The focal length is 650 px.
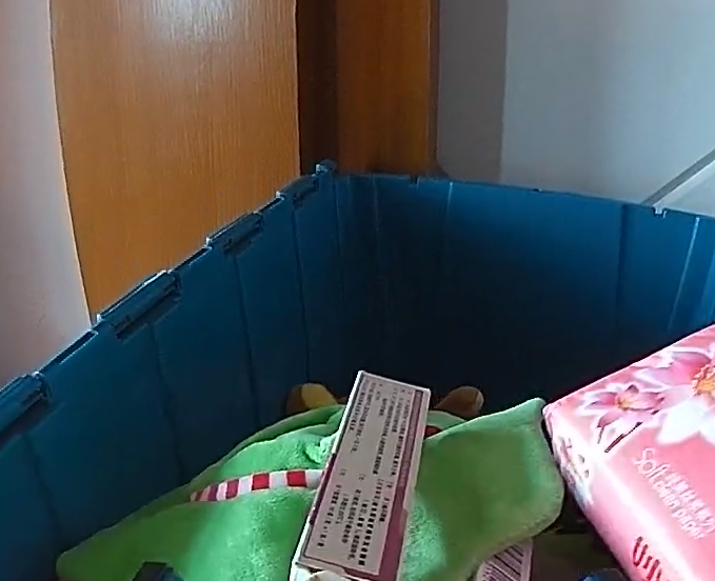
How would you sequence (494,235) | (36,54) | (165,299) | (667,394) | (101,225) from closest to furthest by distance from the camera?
(667,394) → (165,299) → (494,235) → (101,225) → (36,54)

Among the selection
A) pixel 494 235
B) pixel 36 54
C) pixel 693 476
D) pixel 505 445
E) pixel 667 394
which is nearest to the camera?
pixel 693 476

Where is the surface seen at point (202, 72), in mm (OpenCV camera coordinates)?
(-155, -225, 618)

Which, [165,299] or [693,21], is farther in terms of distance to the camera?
[693,21]

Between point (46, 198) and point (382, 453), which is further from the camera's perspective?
point (46, 198)

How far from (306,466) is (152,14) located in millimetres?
557

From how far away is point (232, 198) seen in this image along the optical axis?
663 millimetres

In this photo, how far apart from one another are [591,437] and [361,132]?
1.677 ft

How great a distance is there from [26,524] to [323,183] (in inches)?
15.80

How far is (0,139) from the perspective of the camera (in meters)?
0.918

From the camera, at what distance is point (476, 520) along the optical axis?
20.3 cm

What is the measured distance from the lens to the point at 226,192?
663 millimetres

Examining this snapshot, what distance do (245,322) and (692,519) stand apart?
1.065 feet

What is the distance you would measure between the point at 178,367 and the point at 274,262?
0.140 meters

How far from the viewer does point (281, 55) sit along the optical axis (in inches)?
23.39

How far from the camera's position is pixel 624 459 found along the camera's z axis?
0.580ft

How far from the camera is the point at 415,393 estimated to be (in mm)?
237

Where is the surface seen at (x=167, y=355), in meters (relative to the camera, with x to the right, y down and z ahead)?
(-0.102, 0.033, 0.337)

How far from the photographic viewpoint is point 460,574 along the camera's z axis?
0.182 m

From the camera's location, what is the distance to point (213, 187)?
66.5cm

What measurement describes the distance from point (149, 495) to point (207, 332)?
107mm

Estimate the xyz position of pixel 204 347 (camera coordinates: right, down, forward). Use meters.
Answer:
(-0.091, 0.033, 0.377)

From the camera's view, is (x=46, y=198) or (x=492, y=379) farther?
(x=46, y=198)
